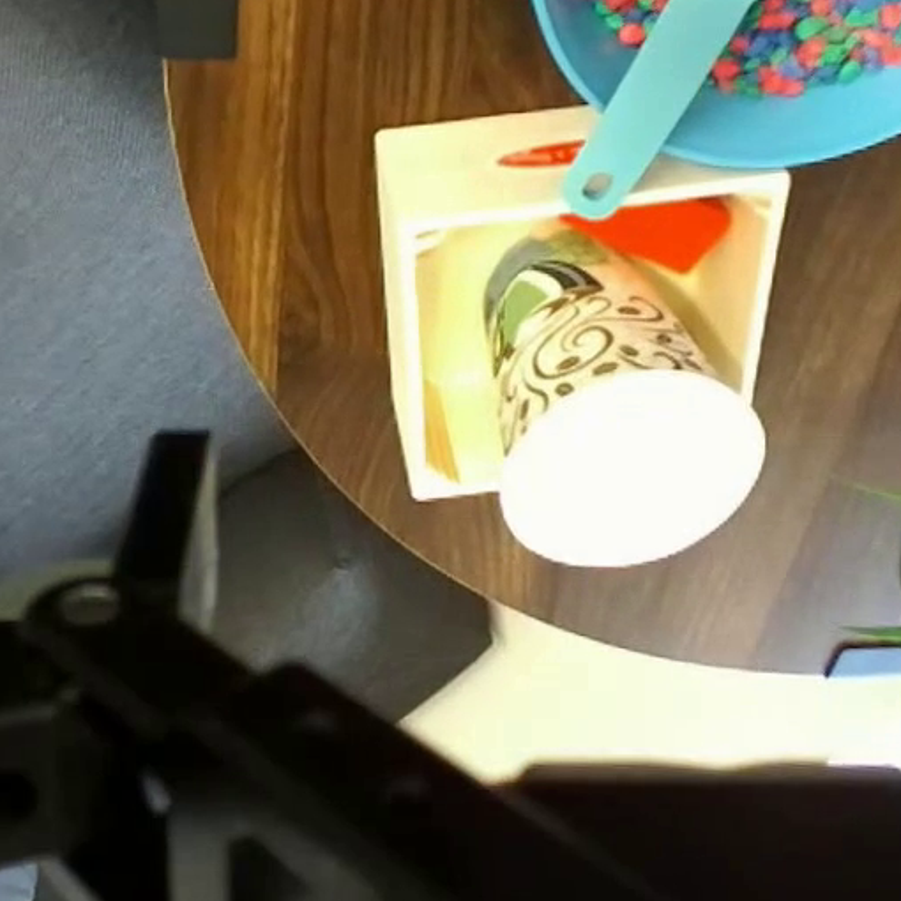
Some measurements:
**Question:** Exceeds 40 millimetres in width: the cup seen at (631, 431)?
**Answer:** yes

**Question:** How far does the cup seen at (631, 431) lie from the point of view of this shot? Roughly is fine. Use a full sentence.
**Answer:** The cup seen at (631, 431) lies at roughly 421 millimetres from the camera.

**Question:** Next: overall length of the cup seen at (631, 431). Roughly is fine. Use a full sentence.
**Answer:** The physical length of the cup seen at (631, 431) comes to roughly 121 millimetres.

